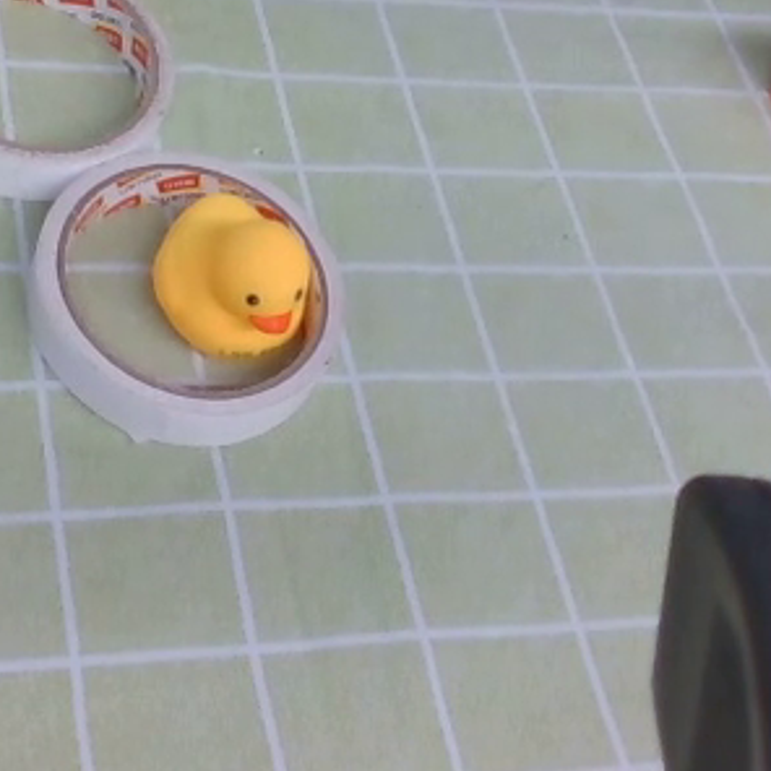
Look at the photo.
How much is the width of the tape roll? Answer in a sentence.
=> Width-wise, the tape roll comes in at 9.5cm.
